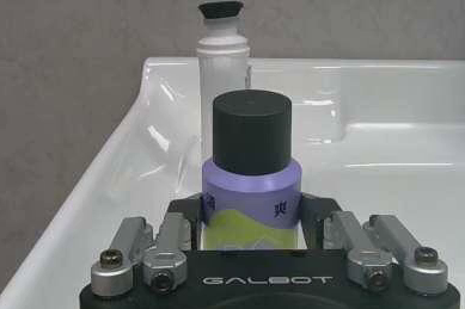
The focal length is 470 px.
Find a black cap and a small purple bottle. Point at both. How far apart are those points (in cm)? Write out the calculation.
Black cap: at (251, 118), depth: about 18.3 cm
Small purple bottle: at (251, 178), depth: about 18.8 cm
Gap in the image plane: about 2.4 cm
Depth gap = 18.8 - 18.3 = 0.5 cm
Total distance = sqrt(gap in the image plane^2 + depth gap^2) = sqrt(2.4^2 + 0.5^2) = 2.5 cm
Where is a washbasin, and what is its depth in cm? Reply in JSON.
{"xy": [391, 137], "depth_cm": 48.8}
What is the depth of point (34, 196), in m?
0.589
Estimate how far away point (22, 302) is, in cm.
19.5
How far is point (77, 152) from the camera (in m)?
0.569
